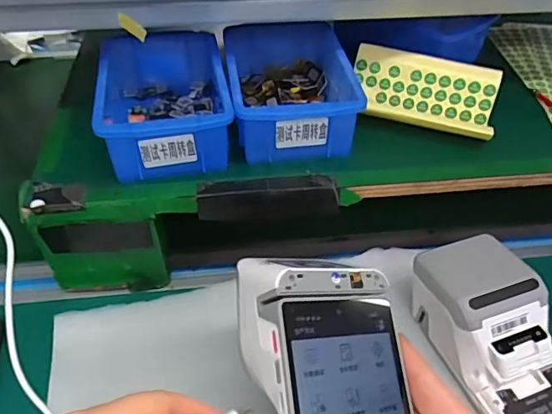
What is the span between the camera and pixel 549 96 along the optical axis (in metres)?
0.46

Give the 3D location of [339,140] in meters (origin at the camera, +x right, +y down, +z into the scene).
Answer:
(0.049, -0.052, 0.381)

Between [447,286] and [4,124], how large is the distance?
687 mm

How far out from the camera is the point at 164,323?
15.36 inches

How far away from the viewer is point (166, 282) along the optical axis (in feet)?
1.41

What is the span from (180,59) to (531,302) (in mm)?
358

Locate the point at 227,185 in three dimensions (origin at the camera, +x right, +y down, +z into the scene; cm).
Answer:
(-3.7, -1.6, 36.7)

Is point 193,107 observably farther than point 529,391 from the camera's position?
Yes

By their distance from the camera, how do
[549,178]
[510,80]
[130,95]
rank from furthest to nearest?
[510,80] > [130,95] > [549,178]

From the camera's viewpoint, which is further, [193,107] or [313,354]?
[193,107]

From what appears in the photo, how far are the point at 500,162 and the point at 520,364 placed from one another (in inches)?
6.60

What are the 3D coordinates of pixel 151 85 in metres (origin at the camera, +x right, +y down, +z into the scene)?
(-0.116, -0.113, 0.453)

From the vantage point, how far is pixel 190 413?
0.729 feet

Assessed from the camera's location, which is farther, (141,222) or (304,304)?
(141,222)

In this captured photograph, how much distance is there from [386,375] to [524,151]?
25.2cm

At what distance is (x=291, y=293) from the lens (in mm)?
259

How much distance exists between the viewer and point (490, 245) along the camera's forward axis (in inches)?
15.41

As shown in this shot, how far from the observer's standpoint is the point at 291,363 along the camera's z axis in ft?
0.81

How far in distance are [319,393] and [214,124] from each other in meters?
0.20

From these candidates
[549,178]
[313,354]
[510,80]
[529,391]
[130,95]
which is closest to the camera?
[313,354]

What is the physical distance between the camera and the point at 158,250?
39.8cm

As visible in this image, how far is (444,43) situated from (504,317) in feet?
0.80

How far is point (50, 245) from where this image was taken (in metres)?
0.38
